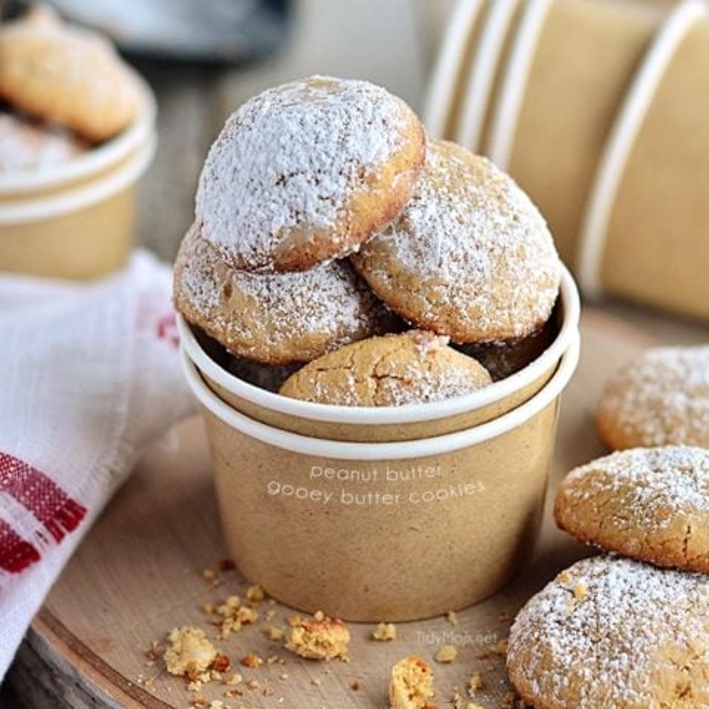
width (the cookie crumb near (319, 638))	14 millimetres
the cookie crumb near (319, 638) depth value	485 millimetres
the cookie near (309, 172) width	55 millimetres
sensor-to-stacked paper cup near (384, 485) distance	477 millimetres
